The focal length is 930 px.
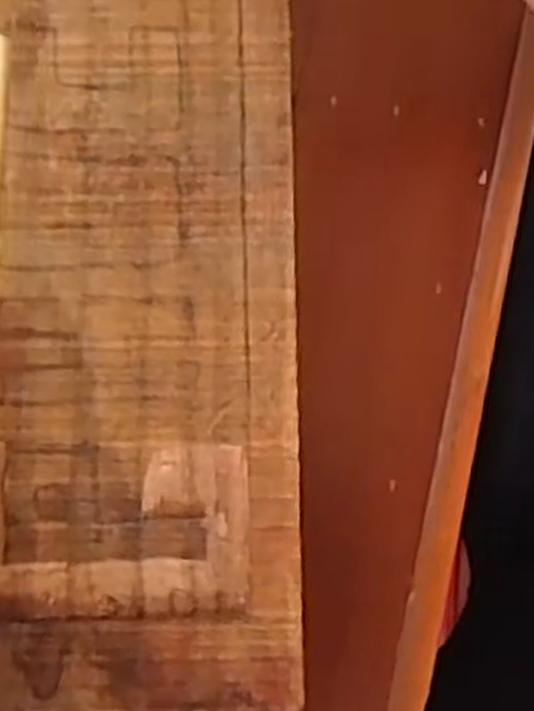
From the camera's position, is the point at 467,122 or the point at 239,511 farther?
the point at 467,122

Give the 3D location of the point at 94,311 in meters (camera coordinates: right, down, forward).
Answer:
(-0.044, -0.011, 0.233)

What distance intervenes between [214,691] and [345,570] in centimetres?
6.1

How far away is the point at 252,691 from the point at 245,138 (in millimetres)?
140

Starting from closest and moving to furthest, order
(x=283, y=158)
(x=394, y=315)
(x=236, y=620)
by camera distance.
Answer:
(x=236, y=620) → (x=283, y=158) → (x=394, y=315)

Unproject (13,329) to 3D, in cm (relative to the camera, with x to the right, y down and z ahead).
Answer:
(-6.4, -0.6, 23.1)

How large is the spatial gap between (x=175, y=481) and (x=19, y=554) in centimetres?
4.1

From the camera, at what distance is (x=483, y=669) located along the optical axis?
35.8cm

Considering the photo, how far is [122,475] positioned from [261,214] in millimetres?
77

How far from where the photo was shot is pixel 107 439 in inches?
8.87

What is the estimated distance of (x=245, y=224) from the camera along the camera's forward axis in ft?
0.799

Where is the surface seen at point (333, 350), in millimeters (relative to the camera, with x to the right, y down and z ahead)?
(20, -1, 278)

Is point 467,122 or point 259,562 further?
point 467,122

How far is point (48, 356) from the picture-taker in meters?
0.229

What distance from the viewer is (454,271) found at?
290mm

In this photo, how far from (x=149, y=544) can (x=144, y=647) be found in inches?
0.94

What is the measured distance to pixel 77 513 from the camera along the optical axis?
22.0 centimetres

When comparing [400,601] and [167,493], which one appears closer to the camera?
[167,493]

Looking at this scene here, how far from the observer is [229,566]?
22.2 cm

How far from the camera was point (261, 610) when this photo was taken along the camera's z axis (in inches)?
8.56

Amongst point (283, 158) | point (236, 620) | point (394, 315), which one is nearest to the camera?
point (236, 620)

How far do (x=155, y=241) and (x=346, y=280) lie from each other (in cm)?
6.9

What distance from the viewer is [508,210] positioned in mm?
298
